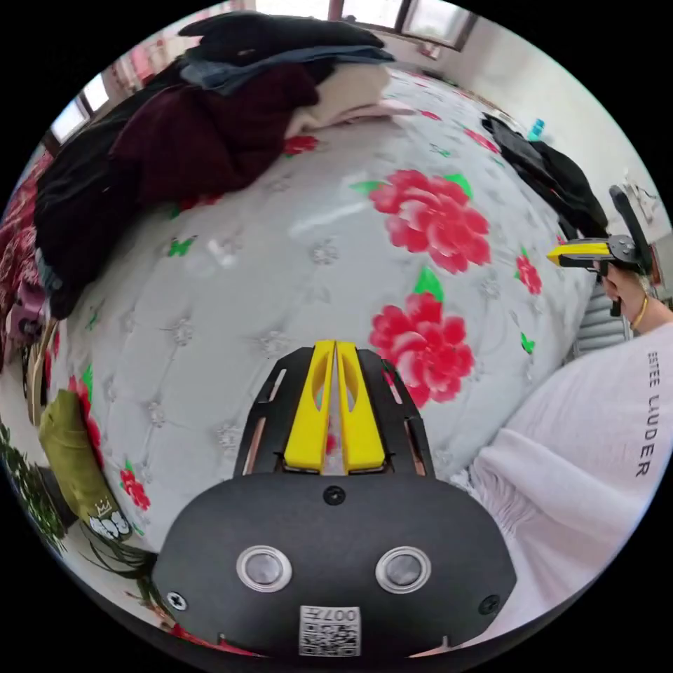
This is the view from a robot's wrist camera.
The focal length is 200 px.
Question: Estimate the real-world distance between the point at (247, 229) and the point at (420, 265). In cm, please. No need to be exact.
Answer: 26 cm

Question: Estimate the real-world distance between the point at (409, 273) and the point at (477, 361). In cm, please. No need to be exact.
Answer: 16 cm

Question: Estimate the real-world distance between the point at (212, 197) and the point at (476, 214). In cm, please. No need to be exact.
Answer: 50 cm

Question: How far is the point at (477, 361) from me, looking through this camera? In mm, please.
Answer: 246 mm

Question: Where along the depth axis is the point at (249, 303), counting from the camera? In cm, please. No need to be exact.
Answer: 24 cm

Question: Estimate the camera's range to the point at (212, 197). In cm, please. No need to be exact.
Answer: 25 cm

